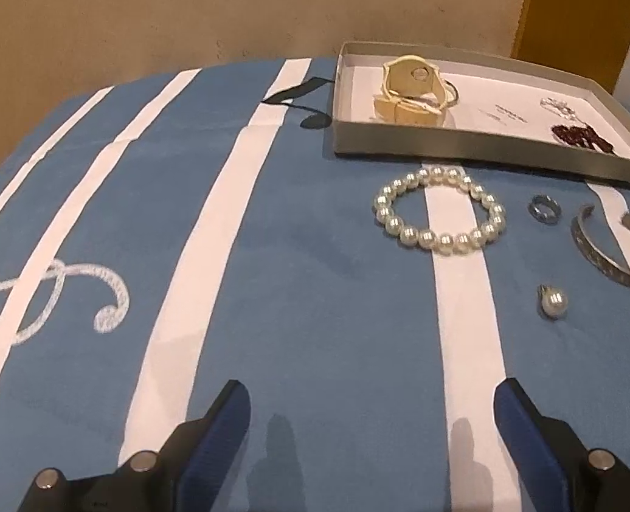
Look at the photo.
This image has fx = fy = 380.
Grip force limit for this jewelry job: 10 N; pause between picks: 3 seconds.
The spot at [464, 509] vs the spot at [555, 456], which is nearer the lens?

The spot at [555, 456]

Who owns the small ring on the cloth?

I can't tell from the photo who owns the ring.

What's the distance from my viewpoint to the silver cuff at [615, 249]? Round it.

About 7 inches

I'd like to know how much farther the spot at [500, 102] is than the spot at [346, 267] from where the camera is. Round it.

About 5 inches

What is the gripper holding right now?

The gripper isn't holding anything; its jaws are open and empty.

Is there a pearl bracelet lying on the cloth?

Yes, a bracelet of pearl-like beads is lying on the cloth.

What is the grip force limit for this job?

10 N

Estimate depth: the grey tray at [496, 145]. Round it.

About 9 inches

